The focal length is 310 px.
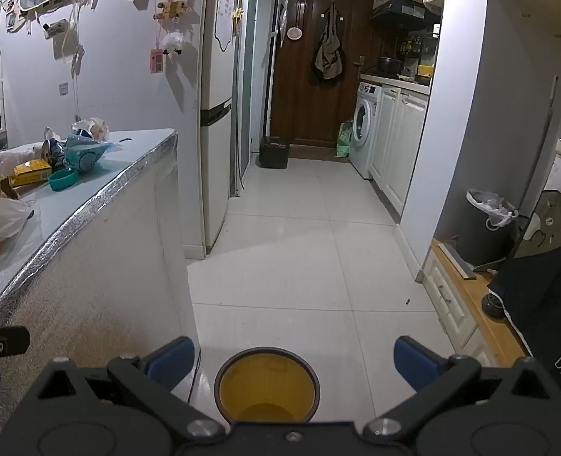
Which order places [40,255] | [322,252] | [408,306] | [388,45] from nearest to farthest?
1. [40,255]
2. [408,306]
3. [322,252]
4. [388,45]

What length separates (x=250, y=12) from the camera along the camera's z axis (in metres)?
1.682

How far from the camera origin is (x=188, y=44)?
101.2 cm

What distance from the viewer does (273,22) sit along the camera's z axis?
2.470m

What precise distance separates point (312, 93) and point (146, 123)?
2.253 metres

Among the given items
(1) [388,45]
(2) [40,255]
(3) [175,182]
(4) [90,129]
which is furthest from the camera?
(1) [388,45]

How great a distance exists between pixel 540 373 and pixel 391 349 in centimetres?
114.3

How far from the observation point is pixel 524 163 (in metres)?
1.042

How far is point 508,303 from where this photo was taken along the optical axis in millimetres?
840

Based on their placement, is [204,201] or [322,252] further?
[322,252]

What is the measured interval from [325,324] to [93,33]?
1.585 m

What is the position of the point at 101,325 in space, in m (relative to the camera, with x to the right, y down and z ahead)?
(-0.247, 0.126, 0.359)

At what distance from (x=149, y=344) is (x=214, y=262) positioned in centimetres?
96.3

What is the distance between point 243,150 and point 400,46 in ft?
6.801

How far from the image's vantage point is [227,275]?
1404 millimetres

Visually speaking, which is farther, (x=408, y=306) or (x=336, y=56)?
(x=336, y=56)

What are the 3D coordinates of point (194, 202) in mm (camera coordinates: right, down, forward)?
(-383, -118, 1355)

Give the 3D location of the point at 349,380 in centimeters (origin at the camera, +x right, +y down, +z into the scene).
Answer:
(23.3, 51.4, 94.5)

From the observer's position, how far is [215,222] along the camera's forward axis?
5.233ft

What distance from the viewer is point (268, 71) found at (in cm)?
275.3

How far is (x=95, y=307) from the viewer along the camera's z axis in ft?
1.129

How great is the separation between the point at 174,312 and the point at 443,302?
3.535 ft

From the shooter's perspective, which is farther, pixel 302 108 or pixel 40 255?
pixel 302 108
